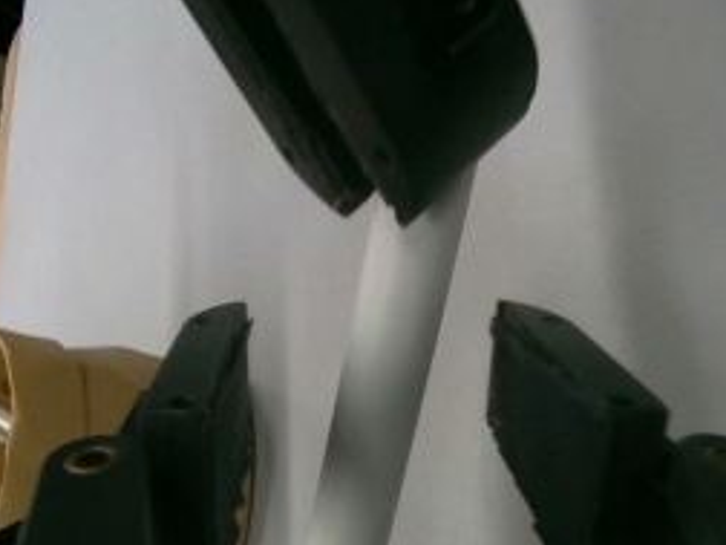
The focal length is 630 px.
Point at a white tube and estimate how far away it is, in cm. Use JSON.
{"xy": [410, 252], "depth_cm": 8.5}
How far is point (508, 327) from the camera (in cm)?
9.4
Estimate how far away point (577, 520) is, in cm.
7.4
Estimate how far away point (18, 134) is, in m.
0.429
